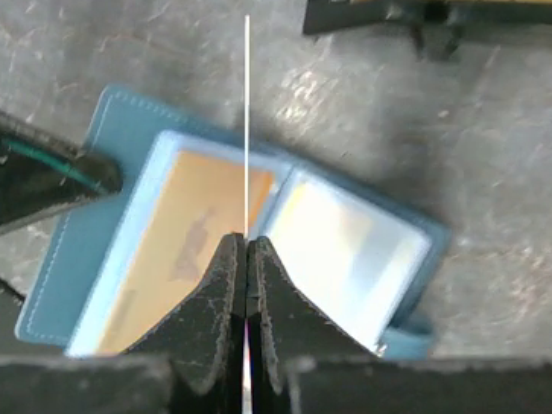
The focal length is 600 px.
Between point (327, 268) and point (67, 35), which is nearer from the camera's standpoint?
point (327, 268)

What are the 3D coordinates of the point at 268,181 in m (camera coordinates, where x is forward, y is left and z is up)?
(0.272, 0.004, 0.012)

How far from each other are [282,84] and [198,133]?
0.087 m

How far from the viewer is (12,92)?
0.330 meters

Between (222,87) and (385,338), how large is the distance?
0.142 metres

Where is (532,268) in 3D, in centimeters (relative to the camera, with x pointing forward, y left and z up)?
(25.9, -11.0, -2.6)

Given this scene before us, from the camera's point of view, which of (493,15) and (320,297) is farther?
(320,297)

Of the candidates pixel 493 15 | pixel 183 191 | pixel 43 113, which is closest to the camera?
pixel 493 15

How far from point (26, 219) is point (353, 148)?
14.6 centimetres

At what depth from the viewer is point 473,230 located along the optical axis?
26.5cm

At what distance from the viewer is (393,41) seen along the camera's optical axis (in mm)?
269

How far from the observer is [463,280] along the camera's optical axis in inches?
10.55

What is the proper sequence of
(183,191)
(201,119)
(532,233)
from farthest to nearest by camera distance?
(201,119)
(532,233)
(183,191)

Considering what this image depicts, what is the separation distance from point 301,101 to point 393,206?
0.214 ft

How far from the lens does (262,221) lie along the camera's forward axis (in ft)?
0.908

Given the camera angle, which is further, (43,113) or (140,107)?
(43,113)

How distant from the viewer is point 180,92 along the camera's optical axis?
30.0cm

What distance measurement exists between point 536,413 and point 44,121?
0.330 metres

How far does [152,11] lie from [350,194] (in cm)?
14.0

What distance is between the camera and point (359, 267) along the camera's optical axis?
0.269 metres

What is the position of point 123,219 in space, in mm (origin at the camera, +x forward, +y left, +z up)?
(220, 57, -5)

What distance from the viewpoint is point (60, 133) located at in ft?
1.058

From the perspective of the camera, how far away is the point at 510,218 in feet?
0.855
